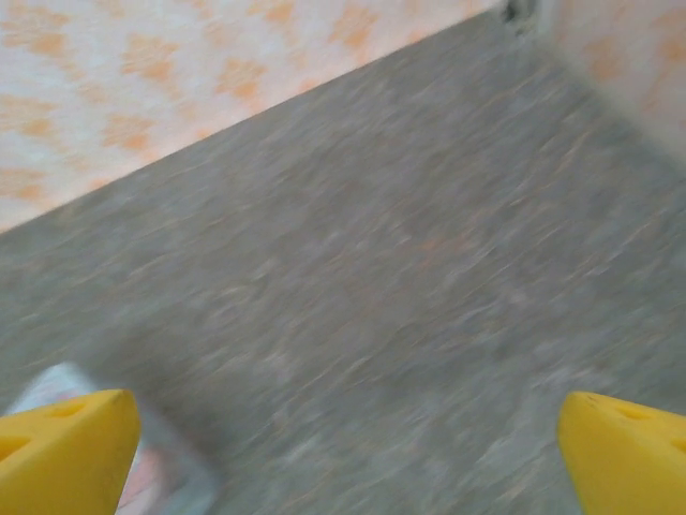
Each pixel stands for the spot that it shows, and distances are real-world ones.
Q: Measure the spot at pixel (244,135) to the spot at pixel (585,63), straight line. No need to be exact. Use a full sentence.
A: The actual distance between the spot at pixel (244,135) and the spot at pixel (585,63) is close to 39 cm.
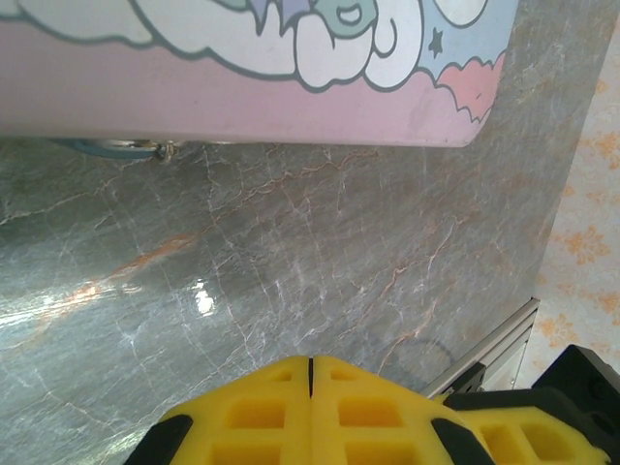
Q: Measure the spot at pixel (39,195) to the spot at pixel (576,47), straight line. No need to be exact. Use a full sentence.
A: The actual distance between the spot at pixel (39,195) and the spot at pixel (576,47) is close to 46 cm.
